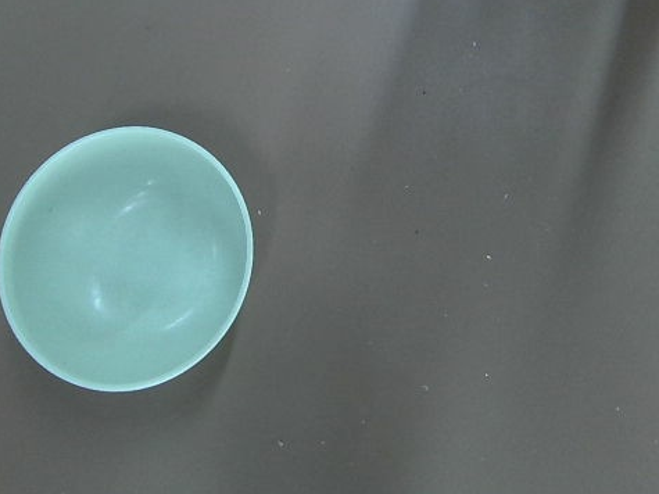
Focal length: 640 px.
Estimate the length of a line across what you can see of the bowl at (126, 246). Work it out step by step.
True span ≈ 13.4 cm
Edges: (125, 128), (125, 390)
Span in pixels = 390 - 128 = 262 px
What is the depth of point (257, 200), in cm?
38.5
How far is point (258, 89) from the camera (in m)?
0.400
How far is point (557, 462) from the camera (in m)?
0.339
